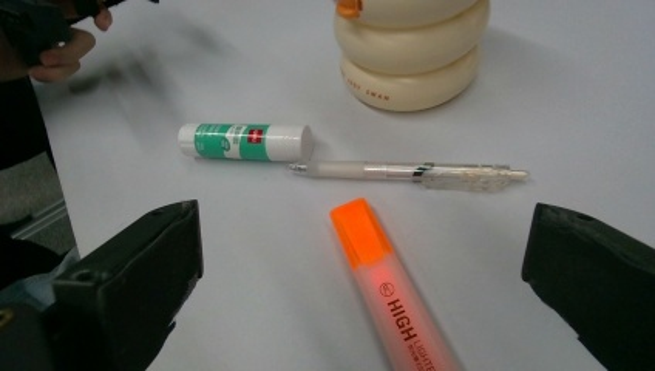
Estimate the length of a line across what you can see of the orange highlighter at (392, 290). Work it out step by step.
Actual size ≈ 2.4 cm
Edges: (368, 304), (410, 281)
Size in pixels = √((410 − 368)² + (304 − 281)²) = 48 px
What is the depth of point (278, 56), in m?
0.32
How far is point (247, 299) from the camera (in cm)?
18.7
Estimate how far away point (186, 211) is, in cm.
8.0
